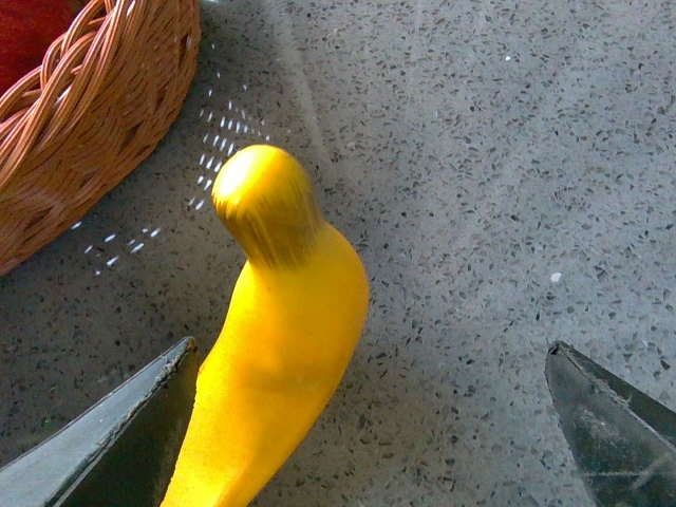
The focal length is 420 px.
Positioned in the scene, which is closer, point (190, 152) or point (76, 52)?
point (76, 52)

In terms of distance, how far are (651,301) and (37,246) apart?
236mm

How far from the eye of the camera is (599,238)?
0.506 ft

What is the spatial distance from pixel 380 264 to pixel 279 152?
3.85 inches

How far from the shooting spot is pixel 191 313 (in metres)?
0.166

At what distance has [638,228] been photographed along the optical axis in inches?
6.04

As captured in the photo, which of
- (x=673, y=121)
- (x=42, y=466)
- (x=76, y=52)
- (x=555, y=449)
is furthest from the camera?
(x=673, y=121)

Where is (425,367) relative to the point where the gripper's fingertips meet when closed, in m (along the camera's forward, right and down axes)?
(0.049, 0.023, 0.016)

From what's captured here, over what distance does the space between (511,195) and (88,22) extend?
0.150 metres

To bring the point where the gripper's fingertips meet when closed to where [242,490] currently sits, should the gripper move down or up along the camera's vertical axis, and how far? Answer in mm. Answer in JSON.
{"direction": "down", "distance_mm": 43}

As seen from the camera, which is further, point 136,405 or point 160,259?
point 160,259

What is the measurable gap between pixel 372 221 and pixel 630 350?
0.101 meters

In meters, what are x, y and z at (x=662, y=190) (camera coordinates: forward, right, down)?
(0.156, 0.122, -0.026)

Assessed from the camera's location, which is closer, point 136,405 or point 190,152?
point 136,405

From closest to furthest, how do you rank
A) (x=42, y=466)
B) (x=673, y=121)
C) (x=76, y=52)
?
(x=42, y=466) → (x=76, y=52) → (x=673, y=121)

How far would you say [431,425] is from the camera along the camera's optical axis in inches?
5.66

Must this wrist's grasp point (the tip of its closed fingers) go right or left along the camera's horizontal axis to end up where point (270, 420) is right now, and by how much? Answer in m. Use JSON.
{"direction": "left", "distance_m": 0.026}

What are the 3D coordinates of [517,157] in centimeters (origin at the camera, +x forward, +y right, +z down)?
(16.6, 7.1, -4.0)

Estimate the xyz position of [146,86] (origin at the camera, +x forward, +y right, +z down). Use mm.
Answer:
(153, -70, -63)

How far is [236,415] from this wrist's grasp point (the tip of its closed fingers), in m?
0.044

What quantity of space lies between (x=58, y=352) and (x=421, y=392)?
0.473 ft

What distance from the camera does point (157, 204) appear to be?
0.180 m

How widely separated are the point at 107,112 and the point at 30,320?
9.8 centimetres

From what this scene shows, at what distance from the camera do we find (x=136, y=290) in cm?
17.1

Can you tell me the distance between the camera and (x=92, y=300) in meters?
0.172

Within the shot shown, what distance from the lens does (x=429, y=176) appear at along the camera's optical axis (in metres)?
0.169

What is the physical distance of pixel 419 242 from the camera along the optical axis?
0.532ft
